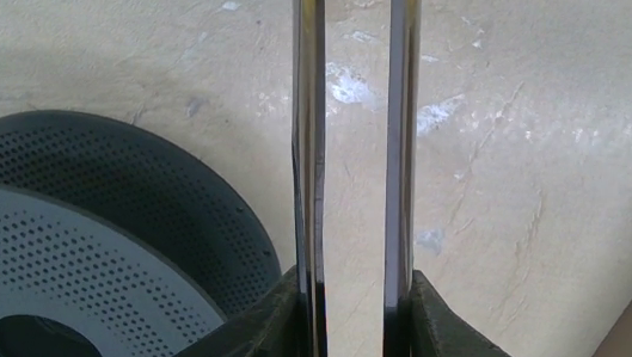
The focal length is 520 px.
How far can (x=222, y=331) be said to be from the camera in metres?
0.097

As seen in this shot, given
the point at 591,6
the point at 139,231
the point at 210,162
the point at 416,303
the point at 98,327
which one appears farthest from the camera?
the point at 139,231

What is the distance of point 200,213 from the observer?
0.919 feet

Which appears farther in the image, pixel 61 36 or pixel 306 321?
pixel 61 36

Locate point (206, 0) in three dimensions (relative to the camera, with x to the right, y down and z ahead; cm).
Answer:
(-4.5, -7.4, 22.4)

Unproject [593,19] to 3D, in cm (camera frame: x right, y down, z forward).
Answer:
(11.1, -6.4, 19.5)

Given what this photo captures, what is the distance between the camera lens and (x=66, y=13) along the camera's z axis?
0.240m

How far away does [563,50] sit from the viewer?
0.667 ft

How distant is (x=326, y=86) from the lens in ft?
0.761

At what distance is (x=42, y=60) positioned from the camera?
0.254m

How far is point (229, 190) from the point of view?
271mm

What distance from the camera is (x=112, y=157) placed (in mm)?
272

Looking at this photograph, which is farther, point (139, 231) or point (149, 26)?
point (139, 231)

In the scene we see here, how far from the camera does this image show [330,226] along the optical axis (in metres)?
0.274

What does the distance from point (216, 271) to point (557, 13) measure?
0.723 ft

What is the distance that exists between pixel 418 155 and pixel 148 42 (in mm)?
131

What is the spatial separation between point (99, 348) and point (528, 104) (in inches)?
8.97

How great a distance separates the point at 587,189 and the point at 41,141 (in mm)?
271

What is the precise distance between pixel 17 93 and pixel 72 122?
2.9cm

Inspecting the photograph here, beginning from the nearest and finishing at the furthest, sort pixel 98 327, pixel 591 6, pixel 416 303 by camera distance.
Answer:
pixel 416 303 < pixel 591 6 < pixel 98 327

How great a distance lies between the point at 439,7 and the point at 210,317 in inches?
6.36

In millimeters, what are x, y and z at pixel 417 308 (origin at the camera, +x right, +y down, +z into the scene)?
(21, 27, 105)

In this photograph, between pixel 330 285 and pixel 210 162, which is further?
pixel 330 285
